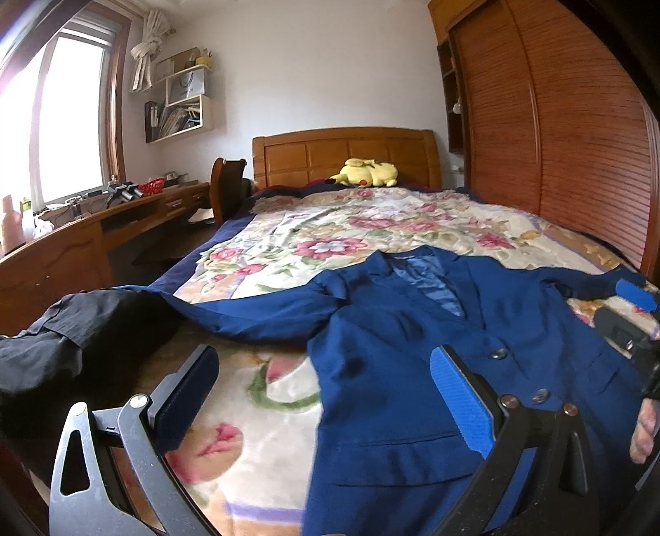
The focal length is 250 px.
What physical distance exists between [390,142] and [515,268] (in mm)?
1487

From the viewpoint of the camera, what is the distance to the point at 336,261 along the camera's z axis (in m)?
0.583

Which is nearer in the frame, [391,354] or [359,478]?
[359,478]

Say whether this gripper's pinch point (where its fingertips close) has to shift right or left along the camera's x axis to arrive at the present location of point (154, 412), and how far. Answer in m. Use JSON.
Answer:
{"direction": "left", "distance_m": 0.053}

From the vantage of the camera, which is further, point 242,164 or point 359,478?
point 242,164

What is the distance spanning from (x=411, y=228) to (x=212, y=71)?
192.9 cm

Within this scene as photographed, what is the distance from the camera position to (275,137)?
1.605m

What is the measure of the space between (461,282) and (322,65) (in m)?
1.885

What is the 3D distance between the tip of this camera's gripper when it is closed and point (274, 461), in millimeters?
131

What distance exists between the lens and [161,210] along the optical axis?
3.929 ft

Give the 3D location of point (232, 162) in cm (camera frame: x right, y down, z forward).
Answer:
(-47.0, -59.3, 116.9)

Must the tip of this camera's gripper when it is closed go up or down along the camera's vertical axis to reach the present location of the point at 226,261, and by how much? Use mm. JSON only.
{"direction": "up", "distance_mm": 79}

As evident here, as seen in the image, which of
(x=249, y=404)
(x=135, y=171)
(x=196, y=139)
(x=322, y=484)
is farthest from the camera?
(x=196, y=139)

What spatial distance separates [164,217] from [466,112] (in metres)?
1.971

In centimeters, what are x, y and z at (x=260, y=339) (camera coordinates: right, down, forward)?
(-7.8, 7.7, 30.2)

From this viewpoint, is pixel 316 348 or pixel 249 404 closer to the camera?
pixel 249 404

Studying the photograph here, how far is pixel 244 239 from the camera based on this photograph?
84.2cm

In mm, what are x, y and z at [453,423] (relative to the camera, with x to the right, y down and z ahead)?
(113, 128, 175)

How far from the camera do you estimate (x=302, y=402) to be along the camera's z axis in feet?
0.790

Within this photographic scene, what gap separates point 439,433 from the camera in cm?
16.8

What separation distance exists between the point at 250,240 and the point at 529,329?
79.6cm

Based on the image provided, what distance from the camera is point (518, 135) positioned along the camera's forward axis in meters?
0.835

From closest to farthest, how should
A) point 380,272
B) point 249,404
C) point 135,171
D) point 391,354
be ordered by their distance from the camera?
1. point 249,404
2. point 391,354
3. point 380,272
4. point 135,171

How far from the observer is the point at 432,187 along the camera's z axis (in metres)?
1.678

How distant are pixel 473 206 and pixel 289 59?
5.430 feet

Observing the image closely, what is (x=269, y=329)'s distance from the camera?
30.7 centimetres

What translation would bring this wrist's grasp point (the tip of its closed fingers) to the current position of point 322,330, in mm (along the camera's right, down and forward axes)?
(-1, 31, 183)
